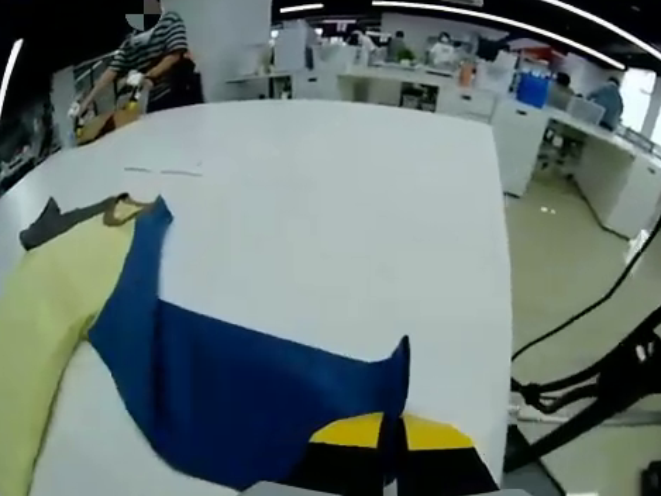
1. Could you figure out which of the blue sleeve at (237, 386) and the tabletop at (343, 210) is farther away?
the tabletop
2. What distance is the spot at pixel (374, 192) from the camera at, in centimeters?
36.6 cm
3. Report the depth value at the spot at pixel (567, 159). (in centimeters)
234.5 cm
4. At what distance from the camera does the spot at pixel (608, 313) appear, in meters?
1.027 m
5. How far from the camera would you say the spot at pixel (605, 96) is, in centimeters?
189.1 cm
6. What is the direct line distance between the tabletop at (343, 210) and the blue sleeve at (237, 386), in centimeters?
22.7 cm
